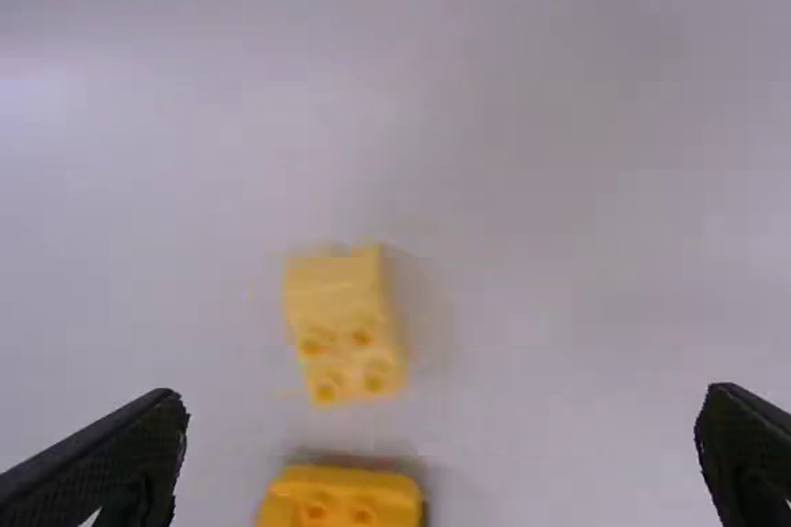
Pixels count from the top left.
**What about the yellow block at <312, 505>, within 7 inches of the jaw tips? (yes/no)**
yes

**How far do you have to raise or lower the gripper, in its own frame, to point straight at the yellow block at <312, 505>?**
down 3.5 inches

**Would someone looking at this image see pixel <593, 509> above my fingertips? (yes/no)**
no

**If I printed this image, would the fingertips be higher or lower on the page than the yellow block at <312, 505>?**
higher

